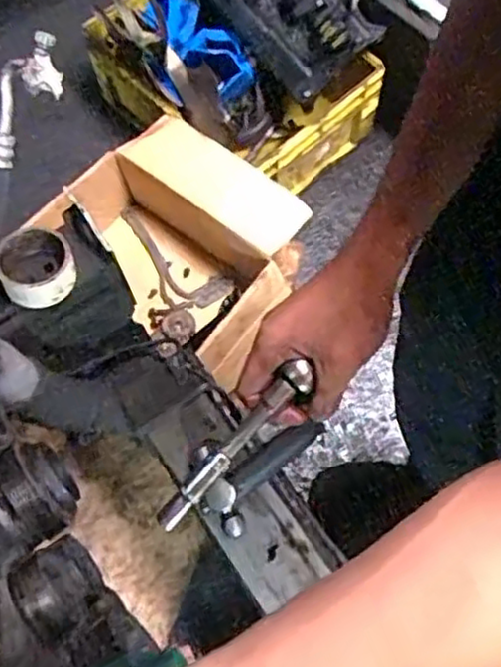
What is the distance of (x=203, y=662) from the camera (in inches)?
14.22

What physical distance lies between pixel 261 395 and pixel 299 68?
1110 mm

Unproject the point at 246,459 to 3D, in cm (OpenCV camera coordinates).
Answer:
(-0.4, 15.2, 86.3)

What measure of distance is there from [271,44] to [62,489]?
105.0 cm

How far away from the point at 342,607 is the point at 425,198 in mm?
260

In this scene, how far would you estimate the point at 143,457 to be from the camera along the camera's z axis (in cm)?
132.3

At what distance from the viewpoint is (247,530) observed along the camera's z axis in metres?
0.85

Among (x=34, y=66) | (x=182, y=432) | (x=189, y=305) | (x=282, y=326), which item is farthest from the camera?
(x=189, y=305)

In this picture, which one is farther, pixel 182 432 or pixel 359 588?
pixel 182 432

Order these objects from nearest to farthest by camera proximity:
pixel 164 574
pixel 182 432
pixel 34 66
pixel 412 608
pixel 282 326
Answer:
pixel 412 608
pixel 282 326
pixel 34 66
pixel 182 432
pixel 164 574

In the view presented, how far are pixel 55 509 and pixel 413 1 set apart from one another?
3.863 ft

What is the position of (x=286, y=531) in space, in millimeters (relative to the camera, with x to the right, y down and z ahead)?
(44, 236, 855)

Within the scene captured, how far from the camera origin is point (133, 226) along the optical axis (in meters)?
1.49

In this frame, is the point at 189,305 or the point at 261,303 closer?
the point at 261,303

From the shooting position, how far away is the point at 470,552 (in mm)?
302

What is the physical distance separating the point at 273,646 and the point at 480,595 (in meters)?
0.10

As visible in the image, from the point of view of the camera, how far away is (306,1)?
1.40 m

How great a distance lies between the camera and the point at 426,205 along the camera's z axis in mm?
452

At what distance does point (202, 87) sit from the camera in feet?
4.70

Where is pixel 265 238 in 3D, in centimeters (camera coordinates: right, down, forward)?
(2.9, -18.0, 129.7)

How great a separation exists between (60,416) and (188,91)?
0.79 m

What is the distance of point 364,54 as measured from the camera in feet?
4.58

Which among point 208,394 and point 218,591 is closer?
point 208,394
